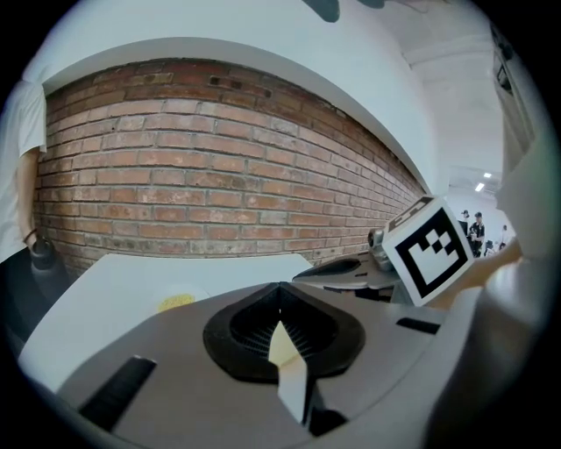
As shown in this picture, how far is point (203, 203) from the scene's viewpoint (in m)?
0.391

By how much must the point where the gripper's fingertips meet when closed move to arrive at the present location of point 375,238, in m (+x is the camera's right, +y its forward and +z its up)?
(0.101, 0.021, 0.035)

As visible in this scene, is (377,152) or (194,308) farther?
(377,152)

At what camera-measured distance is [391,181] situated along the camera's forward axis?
81.8cm

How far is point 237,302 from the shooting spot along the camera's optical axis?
7.3 cm

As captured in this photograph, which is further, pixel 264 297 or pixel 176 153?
pixel 176 153

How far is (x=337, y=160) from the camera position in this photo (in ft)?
1.826

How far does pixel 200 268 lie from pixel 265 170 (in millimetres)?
394

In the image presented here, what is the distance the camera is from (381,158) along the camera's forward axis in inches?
27.55

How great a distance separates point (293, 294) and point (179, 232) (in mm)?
452

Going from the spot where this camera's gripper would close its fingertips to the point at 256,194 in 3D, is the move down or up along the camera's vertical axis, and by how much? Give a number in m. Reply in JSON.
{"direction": "up", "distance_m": 0.153}

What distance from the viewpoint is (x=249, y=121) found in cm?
37.4

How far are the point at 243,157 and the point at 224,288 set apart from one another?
0.405m

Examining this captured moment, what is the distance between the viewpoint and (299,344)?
7.7 centimetres

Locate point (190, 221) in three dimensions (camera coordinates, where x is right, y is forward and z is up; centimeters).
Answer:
(-29.3, 38.6, 0.3)

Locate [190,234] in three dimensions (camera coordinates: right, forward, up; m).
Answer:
(-0.301, 0.395, -0.041)

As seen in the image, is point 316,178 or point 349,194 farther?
point 349,194

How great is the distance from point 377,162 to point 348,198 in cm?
36.6

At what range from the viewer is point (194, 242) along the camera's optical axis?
40.6 centimetres

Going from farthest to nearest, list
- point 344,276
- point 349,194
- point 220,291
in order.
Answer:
point 349,194 > point 220,291 > point 344,276

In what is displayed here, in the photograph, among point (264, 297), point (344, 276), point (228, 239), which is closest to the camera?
point (264, 297)

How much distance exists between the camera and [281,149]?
446 mm

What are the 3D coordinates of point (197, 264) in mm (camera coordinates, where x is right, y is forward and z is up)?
(-276, 390, -141)

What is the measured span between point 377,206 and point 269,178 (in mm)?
784

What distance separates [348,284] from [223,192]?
419 millimetres

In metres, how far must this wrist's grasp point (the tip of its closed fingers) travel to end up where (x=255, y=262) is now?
0.389

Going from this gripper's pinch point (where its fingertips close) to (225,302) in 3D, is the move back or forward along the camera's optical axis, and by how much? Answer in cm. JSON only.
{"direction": "back", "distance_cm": 3.8}
